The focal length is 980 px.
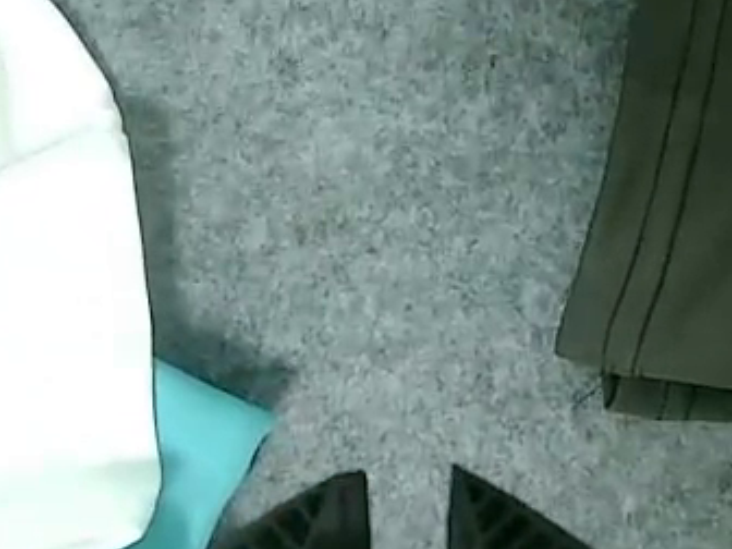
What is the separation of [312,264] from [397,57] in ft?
0.171

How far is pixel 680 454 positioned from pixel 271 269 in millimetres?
108

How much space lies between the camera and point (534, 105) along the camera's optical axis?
227mm

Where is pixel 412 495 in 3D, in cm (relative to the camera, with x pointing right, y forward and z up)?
(1.1, 23.8, -5.4)

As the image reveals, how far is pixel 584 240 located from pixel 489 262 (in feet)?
0.075

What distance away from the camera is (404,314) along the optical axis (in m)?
0.234

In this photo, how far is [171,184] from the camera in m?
0.238

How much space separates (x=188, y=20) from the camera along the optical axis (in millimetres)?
235

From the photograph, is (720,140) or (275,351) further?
(275,351)

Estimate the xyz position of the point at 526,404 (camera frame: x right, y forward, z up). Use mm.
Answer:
(38, 233, -31)

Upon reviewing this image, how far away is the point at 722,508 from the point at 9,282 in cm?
17.2

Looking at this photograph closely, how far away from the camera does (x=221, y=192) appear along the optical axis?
238mm

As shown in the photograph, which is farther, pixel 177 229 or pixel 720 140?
pixel 177 229

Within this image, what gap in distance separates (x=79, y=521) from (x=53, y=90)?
96 millimetres

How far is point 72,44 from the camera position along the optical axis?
0.231 meters

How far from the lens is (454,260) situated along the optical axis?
232mm

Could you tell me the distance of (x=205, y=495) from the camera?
219 millimetres

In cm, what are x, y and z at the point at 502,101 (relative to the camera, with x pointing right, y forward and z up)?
(3.1, 22.8, 4.0)

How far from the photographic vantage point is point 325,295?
0.236 m

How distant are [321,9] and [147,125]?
0.049 m

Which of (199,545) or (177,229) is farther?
(177,229)
